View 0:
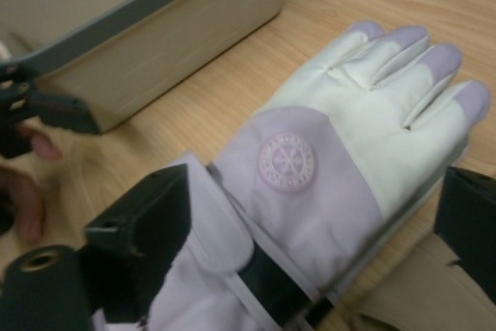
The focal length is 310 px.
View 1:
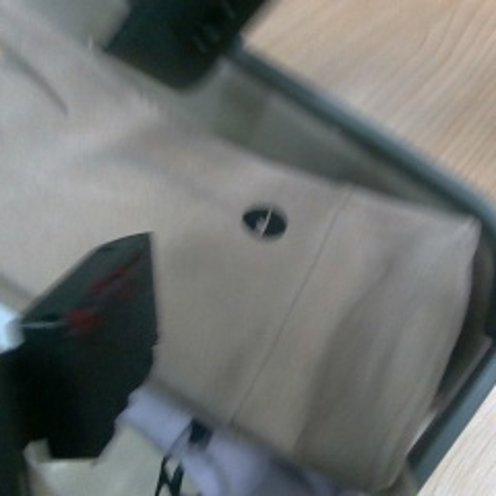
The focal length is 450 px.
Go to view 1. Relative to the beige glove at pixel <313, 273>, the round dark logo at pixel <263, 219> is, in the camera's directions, 0.016 m left, 0.017 m up and 0.009 m forward.
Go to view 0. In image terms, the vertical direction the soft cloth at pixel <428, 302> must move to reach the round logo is up.
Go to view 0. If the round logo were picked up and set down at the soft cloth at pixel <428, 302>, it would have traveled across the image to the right.
